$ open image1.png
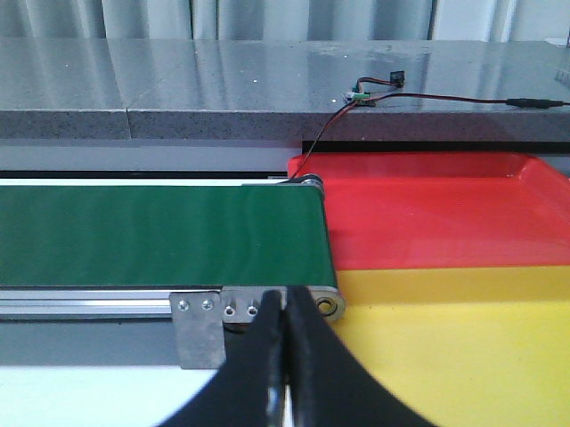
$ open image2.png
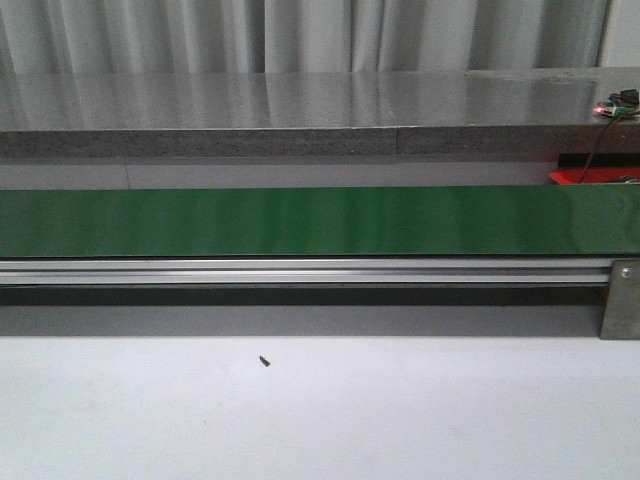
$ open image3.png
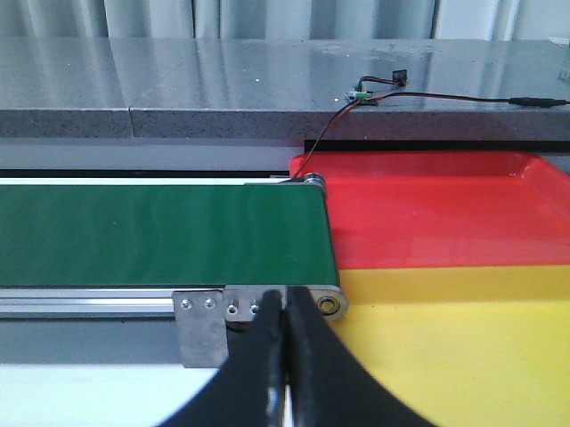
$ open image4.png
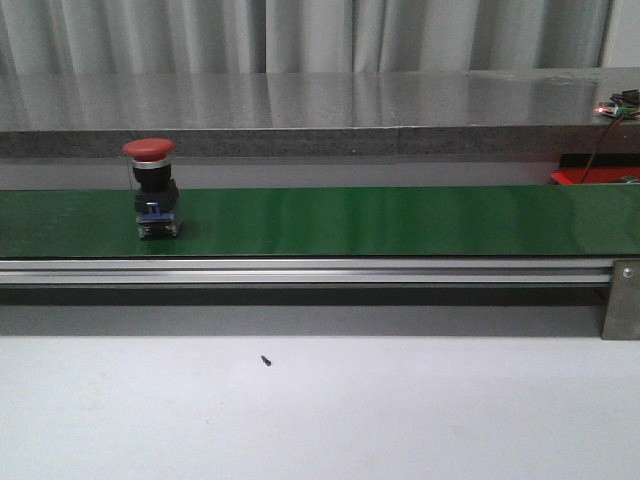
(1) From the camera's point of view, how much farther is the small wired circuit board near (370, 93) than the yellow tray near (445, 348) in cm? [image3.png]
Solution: ~23 cm
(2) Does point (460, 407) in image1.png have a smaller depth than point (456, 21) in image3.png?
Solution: yes
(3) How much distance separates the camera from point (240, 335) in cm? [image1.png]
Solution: ~31 cm
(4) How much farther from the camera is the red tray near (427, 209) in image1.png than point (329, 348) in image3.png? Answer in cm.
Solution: 43 cm
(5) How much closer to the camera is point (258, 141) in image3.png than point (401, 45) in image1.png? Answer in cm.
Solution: 42 cm
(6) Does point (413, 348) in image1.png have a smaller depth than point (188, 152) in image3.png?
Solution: yes
